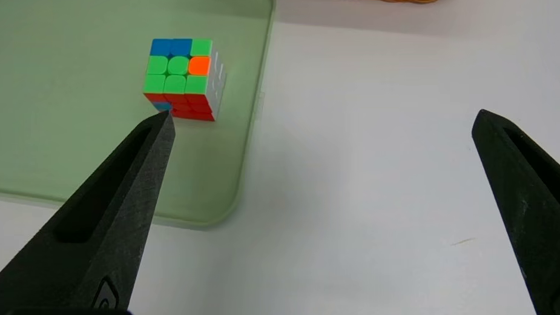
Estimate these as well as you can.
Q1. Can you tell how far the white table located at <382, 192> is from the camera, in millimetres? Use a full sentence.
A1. The estimated depth of the white table located at <382, 192> from the camera is 355 mm.

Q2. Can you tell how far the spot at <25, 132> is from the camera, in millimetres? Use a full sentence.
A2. The estimated depth of the spot at <25, 132> from the camera is 394 mm.

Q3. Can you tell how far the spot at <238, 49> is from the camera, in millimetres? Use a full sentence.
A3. The estimated depth of the spot at <238, 49> from the camera is 410 mm.

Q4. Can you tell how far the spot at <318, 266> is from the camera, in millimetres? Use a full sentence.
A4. The estimated depth of the spot at <318, 266> from the camera is 338 mm.

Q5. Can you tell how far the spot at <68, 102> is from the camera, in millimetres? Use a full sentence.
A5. The estimated depth of the spot at <68, 102> from the camera is 402 mm.

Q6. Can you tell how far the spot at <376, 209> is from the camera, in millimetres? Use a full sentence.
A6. The estimated depth of the spot at <376, 209> from the camera is 351 mm.

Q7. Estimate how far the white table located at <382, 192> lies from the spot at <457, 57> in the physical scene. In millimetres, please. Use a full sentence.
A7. The actual distance between the spot at <457, 57> and the white table located at <382, 192> is close to 167 mm.

